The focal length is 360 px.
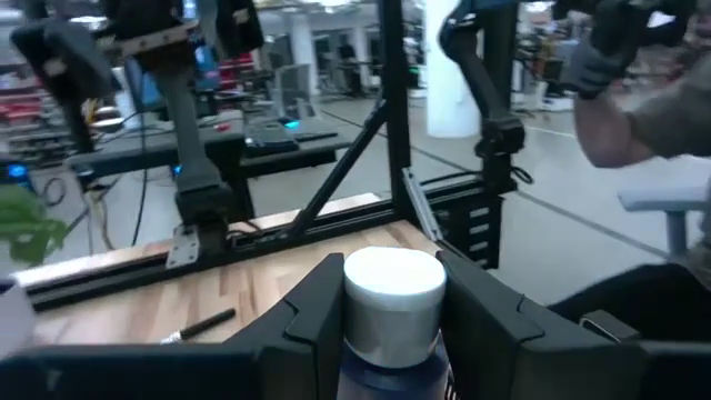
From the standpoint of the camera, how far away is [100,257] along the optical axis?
0.702 m

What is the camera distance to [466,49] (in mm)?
710

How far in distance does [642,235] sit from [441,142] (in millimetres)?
2382

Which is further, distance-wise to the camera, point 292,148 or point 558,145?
point 558,145

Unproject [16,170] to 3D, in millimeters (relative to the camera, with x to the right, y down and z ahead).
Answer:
(-3301, -317, 3431)

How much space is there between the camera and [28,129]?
4639 mm

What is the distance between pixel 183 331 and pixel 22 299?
22.8 centimetres

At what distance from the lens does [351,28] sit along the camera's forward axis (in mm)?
4542

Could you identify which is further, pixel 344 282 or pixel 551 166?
pixel 551 166

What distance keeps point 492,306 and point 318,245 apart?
0.606 m

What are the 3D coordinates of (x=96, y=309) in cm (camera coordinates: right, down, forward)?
(-40.5, 16.3, 54.9)

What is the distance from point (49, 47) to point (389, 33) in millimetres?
460

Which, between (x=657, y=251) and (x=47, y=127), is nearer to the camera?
(x=657, y=251)

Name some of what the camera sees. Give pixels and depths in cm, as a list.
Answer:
- white-capped paint bottle (391, 322): 8.1 cm

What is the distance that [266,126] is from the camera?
133.1 cm

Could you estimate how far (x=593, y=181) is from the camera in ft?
9.990

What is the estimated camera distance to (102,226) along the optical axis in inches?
43.31

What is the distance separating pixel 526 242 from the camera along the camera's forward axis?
89.87 inches
